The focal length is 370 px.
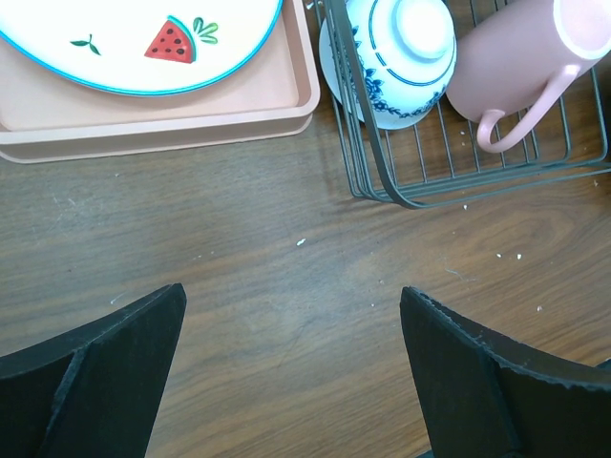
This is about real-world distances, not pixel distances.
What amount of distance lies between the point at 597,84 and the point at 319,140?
0.35 metres

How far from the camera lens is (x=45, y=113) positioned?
24.1 cm

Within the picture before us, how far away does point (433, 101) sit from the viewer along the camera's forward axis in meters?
0.30

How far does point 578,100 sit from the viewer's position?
1.375 feet

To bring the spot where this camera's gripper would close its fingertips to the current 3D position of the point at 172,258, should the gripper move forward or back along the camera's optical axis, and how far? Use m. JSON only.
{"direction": "forward", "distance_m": 0.136}

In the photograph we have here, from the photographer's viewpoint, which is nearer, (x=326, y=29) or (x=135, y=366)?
(x=135, y=366)

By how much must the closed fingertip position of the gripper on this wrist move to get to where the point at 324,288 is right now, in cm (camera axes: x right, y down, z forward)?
(1.9, 2.5, 17.4)

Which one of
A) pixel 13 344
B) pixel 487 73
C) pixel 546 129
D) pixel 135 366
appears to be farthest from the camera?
pixel 546 129

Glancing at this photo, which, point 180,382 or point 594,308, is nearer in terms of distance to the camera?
point 180,382

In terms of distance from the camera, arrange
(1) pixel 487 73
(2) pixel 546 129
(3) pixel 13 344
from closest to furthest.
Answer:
(3) pixel 13 344
(1) pixel 487 73
(2) pixel 546 129

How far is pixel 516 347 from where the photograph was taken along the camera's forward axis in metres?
0.09

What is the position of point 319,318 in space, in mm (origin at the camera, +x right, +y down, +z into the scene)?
(7, 74, 321)

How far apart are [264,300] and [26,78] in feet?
0.73

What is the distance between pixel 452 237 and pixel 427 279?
5.0 centimetres

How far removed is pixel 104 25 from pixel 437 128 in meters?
0.29

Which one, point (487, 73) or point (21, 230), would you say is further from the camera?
point (487, 73)

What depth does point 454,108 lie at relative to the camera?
336mm

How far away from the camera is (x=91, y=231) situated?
267 mm

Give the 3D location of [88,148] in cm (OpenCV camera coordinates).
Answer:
(-15.3, -5.7, 25.2)

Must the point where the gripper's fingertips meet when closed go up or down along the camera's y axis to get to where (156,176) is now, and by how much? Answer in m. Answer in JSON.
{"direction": "up", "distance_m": 0.067}

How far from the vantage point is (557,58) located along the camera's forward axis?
250mm

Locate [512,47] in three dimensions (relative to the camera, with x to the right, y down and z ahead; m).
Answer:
(0.145, -0.134, 0.267)

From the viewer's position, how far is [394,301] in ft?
1.13

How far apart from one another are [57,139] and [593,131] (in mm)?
527

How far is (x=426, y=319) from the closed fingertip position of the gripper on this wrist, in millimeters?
55

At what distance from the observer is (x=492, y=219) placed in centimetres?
38.0

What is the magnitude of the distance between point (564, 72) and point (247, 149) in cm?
23.6
